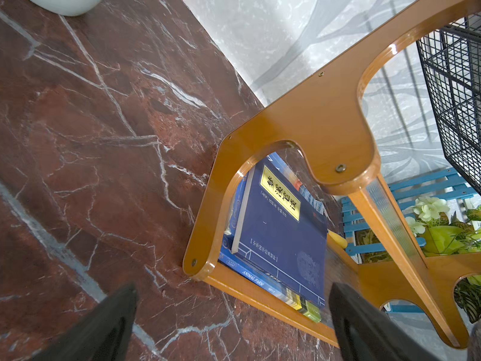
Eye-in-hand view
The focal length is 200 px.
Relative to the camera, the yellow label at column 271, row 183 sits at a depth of 26.8 cm.
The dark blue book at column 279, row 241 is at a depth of 24.7 cm.
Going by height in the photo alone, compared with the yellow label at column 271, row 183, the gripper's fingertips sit lower.
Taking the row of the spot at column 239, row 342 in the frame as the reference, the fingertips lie above it.
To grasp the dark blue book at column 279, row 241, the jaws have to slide right.
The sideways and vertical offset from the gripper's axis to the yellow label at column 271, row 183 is 5.1 cm to the right and 3.8 cm down.
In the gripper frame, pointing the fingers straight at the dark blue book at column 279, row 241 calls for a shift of 5.7 cm to the right and 8.7 cm down.
